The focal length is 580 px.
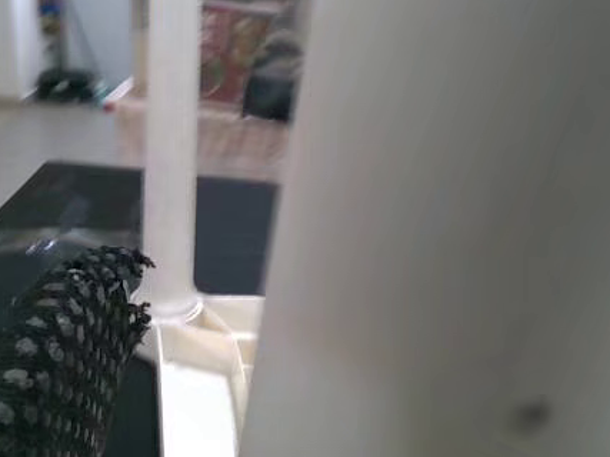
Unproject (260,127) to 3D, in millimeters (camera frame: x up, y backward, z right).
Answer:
(181, -1031, -78)

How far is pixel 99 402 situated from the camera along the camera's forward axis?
7.5 cm

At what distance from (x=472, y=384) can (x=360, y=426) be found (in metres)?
0.013

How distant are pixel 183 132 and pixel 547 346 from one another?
0.292 m

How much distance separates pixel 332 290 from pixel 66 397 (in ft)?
0.111

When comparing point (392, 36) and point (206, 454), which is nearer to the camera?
point (392, 36)

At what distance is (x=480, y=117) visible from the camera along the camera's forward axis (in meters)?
0.050

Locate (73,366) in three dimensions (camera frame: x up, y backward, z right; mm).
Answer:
(-17, -68, -28)

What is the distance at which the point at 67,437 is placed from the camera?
65 millimetres

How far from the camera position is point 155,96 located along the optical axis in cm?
31.5

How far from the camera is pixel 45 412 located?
0.204ft

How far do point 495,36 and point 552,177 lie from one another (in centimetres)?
1.3

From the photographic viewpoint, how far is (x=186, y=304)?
38.4 centimetres

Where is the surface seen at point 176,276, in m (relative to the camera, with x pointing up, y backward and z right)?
(-0.031, -0.372, -0.083)

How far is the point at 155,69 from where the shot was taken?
1.010 ft

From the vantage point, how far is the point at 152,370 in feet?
1.280

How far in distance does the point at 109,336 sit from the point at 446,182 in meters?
0.052

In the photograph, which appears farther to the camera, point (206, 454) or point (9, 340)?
point (206, 454)

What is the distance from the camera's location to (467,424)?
0.194 ft
